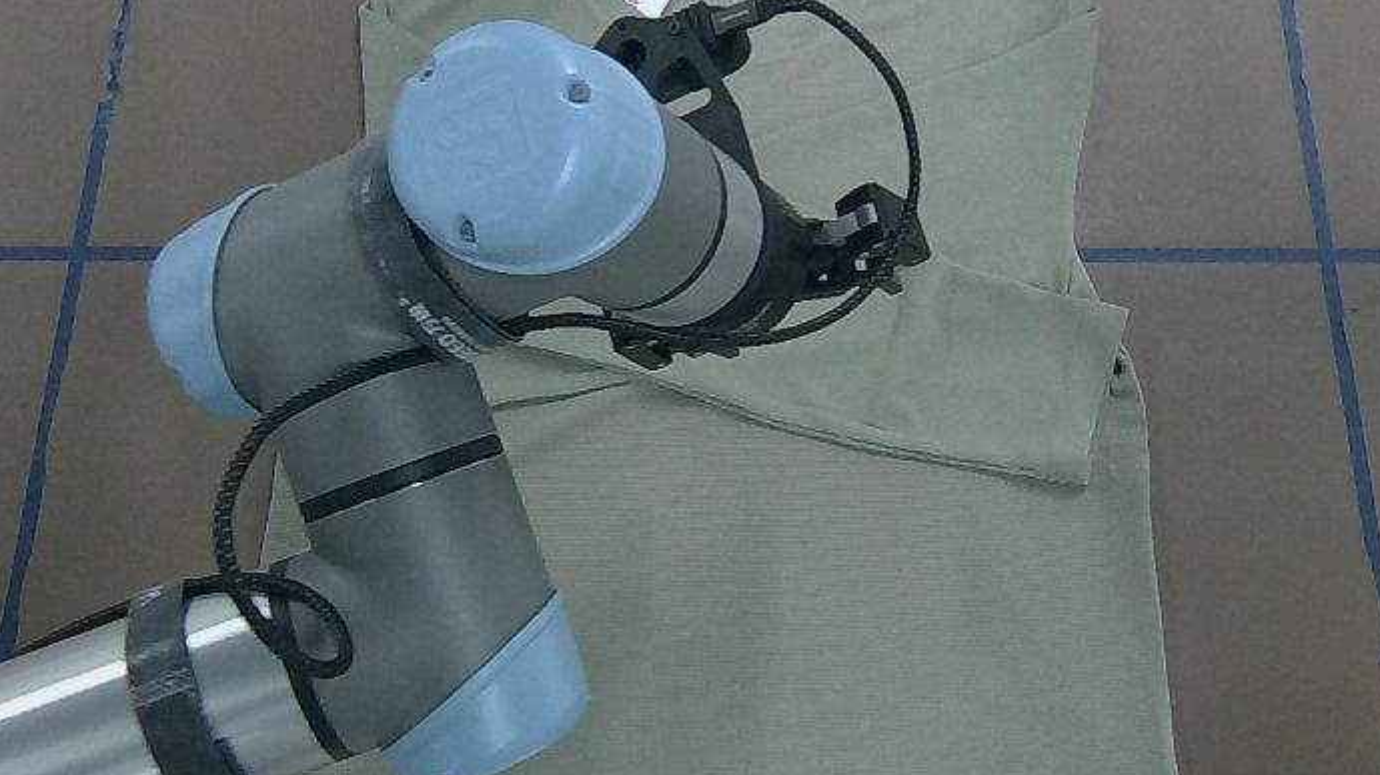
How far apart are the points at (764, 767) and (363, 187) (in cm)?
44.6
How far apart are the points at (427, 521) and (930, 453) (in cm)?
43.6
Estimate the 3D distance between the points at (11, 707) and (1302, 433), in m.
0.711
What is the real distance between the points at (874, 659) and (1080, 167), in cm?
35.7
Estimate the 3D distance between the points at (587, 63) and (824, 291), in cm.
23.4
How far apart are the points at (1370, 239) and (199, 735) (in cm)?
76.4
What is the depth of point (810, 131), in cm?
92.7
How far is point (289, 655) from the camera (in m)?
0.469
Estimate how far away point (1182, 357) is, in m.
0.879
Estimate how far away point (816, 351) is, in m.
0.863
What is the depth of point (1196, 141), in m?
0.934
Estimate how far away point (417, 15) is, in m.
0.952
